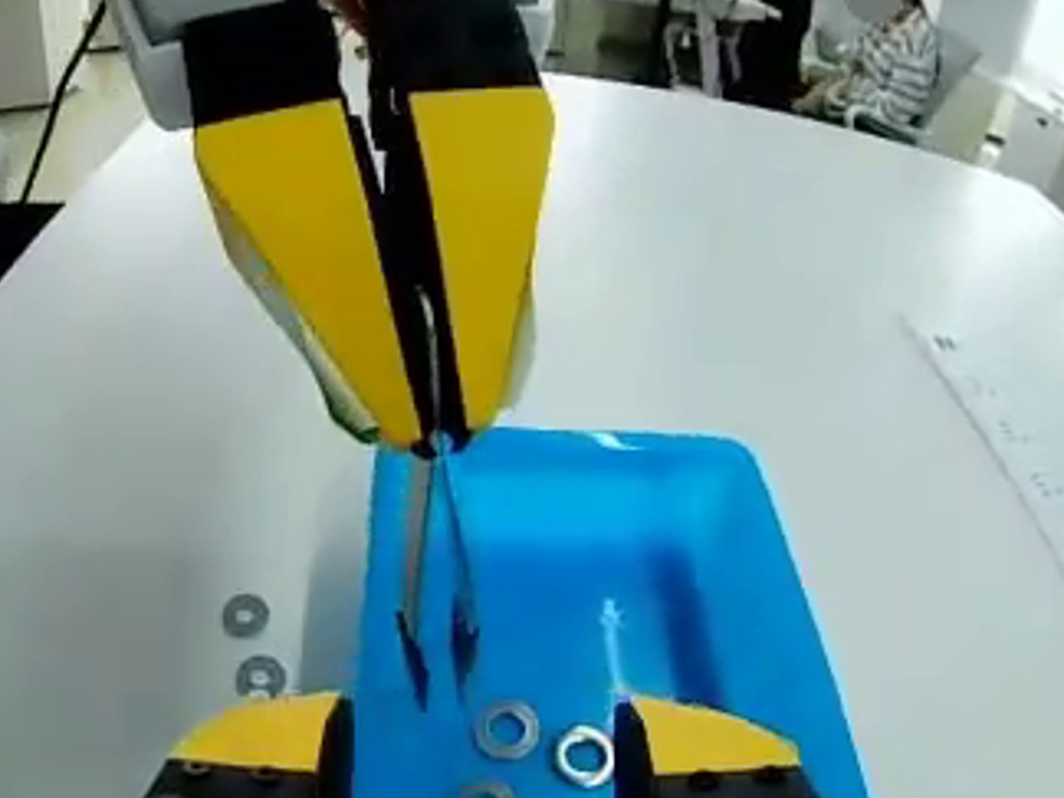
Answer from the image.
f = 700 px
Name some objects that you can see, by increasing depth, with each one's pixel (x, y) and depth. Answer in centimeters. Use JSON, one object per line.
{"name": "metal washer", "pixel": [261, 674], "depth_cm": 19.6}
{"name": "metal washer", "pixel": [244, 615], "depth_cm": 21.1}

